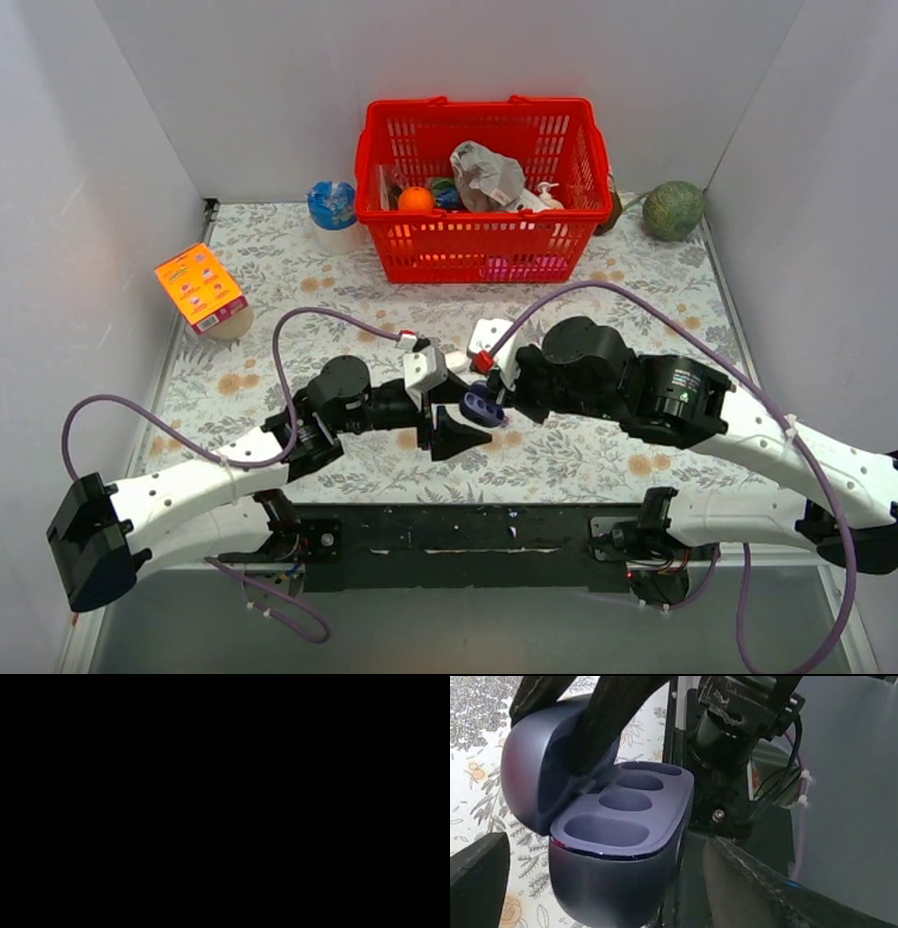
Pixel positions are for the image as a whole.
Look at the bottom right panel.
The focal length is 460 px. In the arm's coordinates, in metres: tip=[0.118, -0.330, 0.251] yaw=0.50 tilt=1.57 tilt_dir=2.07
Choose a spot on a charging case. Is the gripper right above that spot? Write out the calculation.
Charging case: pixel (614, 885)
Going straight down, the gripper lands at: (606, 845)
Offset right in the picture: about -0.004 m
Offset up in the picture: about -0.035 m
Picture right, in the arm's axes = (cos(yaw), sin(yaw)) = (cos(0.50), sin(0.50)) = (0.878, 0.479)
Picture up, in the arm's axes = (-sin(yaw), cos(yaw)) = (-0.479, 0.878)
Move = offset right * picture right + offset up * picture up = -0.004 * (0.878, 0.479) + (-0.035) * (-0.479, 0.878) = (0.013, -0.033) m
Target = tip + move = (0.118, -0.330) + (0.013, -0.033) = (0.131, -0.363) m
Distance to move = sqrt(0.013^2 + (-0.033)^2) = 0.035 m
Lined up (within 0.02 m)? 0.035 >= 0.02, so no
